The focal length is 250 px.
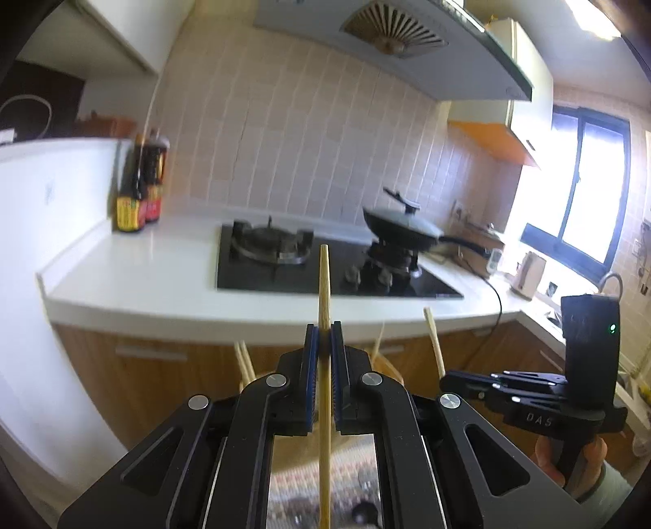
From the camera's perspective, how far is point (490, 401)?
0.140 meters

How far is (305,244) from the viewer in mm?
713

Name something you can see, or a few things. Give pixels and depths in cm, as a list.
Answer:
- thin wooden chopstick [324, 285]: 14.3 cm
- lidded pan [398, 232]: 71.7 cm
- gas hob [285, 260]: 61.2 cm
- white counter [162, 268]: 42.8 cm

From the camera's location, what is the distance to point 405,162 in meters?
1.004

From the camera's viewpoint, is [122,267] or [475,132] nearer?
[122,267]

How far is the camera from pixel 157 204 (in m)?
0.617

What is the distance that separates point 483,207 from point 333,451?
1.549 meters

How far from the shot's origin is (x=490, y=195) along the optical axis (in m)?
1.270

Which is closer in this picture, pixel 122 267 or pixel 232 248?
pixel 122 267

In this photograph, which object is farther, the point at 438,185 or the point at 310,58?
the point at 438,185

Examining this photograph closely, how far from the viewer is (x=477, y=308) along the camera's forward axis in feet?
2.240

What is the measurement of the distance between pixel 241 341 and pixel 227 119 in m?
0.732

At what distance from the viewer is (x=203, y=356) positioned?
377mm

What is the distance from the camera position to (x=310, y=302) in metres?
0.475

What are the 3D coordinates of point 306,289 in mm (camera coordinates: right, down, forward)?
(-40, 38, 514)

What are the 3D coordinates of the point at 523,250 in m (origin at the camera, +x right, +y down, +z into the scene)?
(1.310, -0.133, 1.282)

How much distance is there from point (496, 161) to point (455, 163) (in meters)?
0.427

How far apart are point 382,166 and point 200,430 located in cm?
107.9
